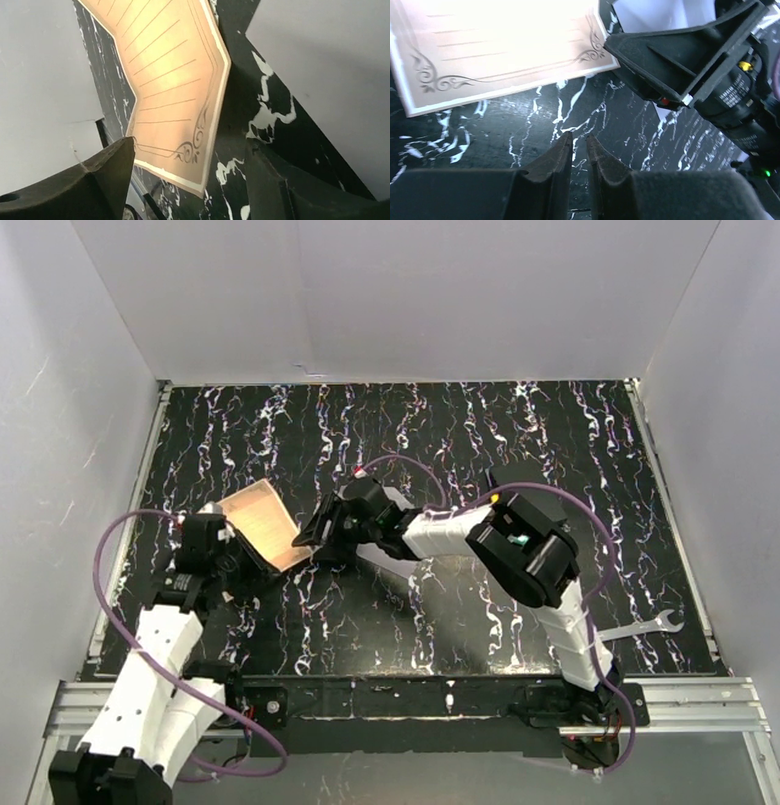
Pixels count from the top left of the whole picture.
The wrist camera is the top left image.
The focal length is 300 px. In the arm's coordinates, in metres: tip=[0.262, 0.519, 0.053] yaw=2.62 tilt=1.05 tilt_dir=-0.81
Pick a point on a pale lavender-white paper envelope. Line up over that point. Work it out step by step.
Pale lavender-white paper envelope: pixel (386, 43)
Going straight down, the gripper lands at: (212, 133)
Offset right in the image ≈ 0.060 m
Offset up in the image ≈ 0.069 m
Image right, in the arm's axes = (cos(yaw), sin(yaw)) = (cos(2.62), sin(2.62)) = (-0.867, 0.498)
Image up, in the arm's axes = (-sin(yaw), cos(yaw)) = (-0.498, -0.867)
Move = offset right · image right + offset up · image up = 0.060 · (-0.867, 0.498) + 0.069 · (-0.498, -0.867) = (-0.086, -0.030) m
Target = tip + move = (0.262, 0.519) + (-0.086, -0.030) = (0.176, 0.489) m
Distance to move = √((-0.086)² + (-0.030)²) = 0.091 m
Already lined up (within 0.02 m)? 0.091 ≥ 0.02, so no
